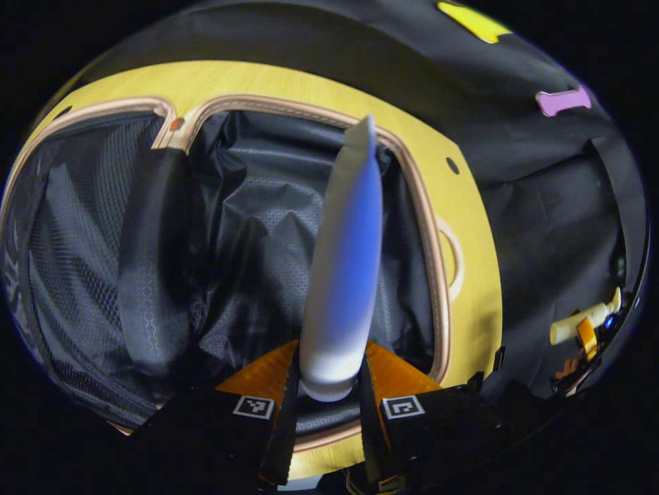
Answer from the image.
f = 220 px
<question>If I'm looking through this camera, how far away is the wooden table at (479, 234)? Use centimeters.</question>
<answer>about 42.9 centimeters</answer>
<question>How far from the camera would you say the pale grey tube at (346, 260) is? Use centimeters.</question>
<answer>about 8.4 centimeters</answer>
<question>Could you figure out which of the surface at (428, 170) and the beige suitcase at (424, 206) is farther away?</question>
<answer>the surface at (428, 170)</answer>
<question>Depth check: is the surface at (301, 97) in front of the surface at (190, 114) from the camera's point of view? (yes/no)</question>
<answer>no</answer>
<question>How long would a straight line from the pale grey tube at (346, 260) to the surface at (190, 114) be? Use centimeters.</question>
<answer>about 16.6 centimeters</answer>
